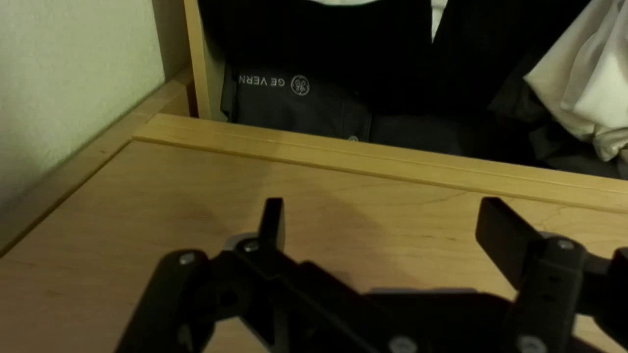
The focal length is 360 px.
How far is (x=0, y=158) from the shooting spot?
237mm

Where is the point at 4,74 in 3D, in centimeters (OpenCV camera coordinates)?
(-19.8, -6.6, 22.9)

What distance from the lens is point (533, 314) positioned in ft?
0.255

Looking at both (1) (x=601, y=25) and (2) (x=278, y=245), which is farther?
(1) (x=601, y=25)

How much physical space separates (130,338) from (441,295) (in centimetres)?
7.5

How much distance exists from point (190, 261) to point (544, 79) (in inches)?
11.36

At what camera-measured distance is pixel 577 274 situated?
9.5 centimetres

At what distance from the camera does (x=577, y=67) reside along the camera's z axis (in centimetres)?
25.6

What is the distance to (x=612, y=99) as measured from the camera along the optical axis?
9.86 inches

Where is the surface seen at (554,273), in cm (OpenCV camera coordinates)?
(6.3, 2.5, 9.5)

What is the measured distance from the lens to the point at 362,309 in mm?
80

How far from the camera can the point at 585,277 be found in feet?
0.363

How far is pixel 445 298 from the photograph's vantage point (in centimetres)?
9.6

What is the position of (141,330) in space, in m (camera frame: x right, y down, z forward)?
(-0.039, 0.034, 0.081)

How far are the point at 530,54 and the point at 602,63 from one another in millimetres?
58

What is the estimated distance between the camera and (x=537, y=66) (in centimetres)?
27.5

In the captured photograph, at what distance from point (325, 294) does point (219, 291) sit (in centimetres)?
4.1

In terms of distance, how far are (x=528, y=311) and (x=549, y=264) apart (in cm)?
3.0
